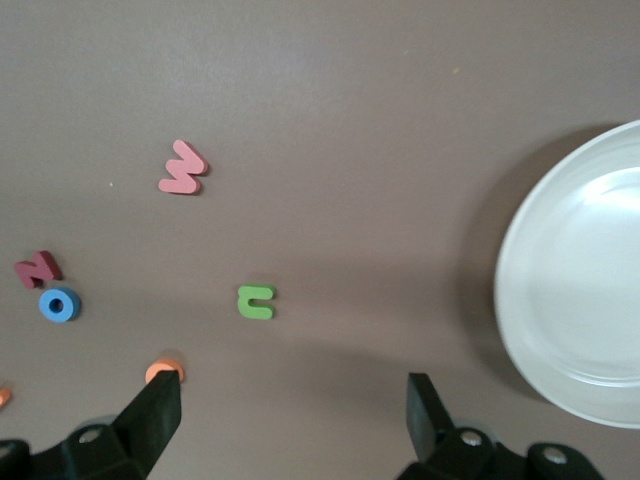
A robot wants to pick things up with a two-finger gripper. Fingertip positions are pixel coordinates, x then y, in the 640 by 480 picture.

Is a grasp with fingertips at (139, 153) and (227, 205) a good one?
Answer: Yes

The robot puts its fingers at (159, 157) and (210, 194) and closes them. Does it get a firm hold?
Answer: Yes

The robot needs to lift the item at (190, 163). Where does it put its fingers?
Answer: [[140, 156], [236, 183]]

